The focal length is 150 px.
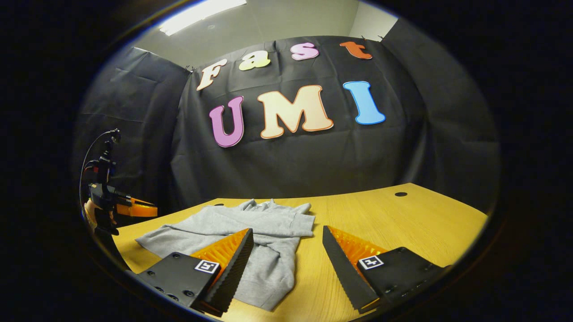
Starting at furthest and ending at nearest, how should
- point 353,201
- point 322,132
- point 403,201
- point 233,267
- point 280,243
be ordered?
point 322,132 > point 353,201 > point 403,201 > point 280,243 > point 233,267

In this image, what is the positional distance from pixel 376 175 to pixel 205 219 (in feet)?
2.442

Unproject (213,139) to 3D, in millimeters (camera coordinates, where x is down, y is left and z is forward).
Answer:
(-187, 478, 825)

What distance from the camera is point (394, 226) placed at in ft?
0.813

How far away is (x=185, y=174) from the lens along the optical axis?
2.901 feet

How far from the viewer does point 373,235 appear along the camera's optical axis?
24.1 cm

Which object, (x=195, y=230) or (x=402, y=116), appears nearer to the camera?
(x=195, y=230)

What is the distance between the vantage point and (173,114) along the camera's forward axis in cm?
83.8

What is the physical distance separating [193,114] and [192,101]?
165mm

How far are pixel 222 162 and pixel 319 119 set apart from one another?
2.042 feet

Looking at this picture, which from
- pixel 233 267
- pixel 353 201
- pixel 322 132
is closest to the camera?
pixel 233 267

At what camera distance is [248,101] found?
758mm

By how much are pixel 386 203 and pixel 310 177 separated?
0.386 metres

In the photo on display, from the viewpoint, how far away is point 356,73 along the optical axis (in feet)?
1.923

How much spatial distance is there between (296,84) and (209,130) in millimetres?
641

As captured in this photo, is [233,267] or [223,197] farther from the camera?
[223,197]

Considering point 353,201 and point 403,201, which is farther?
point 353,201

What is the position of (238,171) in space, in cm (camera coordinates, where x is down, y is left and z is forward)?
(4.5, 28.3, 79.4)

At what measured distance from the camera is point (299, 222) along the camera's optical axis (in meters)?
0.341

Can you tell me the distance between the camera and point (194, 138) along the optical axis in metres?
0.869

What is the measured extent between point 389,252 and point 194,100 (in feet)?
4.385

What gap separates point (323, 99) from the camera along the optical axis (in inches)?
25.80

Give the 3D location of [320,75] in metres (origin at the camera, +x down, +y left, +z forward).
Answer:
(-0.580, -0.191, 0.651)
